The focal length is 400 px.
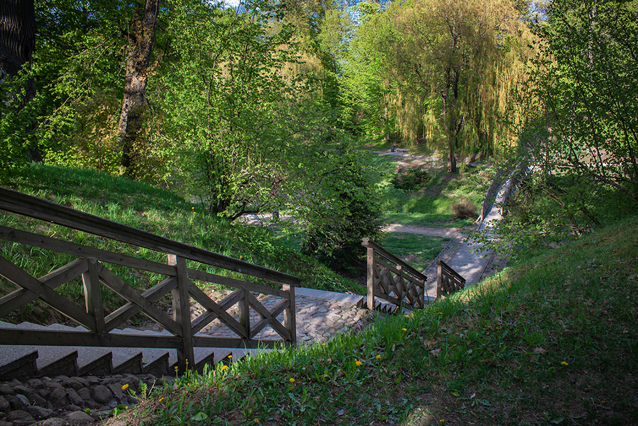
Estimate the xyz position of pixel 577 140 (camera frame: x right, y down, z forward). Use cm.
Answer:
(606, -169, 927)

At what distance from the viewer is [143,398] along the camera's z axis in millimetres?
2803

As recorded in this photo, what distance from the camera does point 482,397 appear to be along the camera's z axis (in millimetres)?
3000

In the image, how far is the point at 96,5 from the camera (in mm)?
16766

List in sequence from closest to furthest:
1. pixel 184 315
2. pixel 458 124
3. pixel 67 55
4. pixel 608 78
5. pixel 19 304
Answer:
pixel 19 304
pixel 184 315
pixel 608 78
pixel 67 55
pixel 458 124

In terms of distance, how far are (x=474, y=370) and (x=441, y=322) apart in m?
0.78

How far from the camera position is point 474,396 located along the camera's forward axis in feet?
9.89

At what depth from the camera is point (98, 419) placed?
8.40ft

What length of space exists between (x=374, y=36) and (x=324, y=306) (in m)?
31.5

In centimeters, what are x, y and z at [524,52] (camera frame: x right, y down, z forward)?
(1090, -849, 2097)

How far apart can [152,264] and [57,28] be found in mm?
18698

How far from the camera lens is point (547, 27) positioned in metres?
9.34

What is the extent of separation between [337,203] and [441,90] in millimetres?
18626

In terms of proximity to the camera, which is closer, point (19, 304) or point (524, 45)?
point (19, 304)

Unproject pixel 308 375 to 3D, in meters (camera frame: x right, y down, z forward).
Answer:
(-0.09, 1.31, 3.20)

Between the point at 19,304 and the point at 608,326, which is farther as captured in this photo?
the point at 608,326

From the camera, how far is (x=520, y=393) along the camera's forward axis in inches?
118

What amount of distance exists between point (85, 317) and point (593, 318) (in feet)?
14.5

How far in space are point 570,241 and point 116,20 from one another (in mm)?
18326

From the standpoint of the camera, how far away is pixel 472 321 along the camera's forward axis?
13.2 ft

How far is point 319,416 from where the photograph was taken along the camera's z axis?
109 inches

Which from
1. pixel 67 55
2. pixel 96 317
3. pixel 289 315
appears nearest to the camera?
pixel 96 317

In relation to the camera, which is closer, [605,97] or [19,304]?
[19,304]
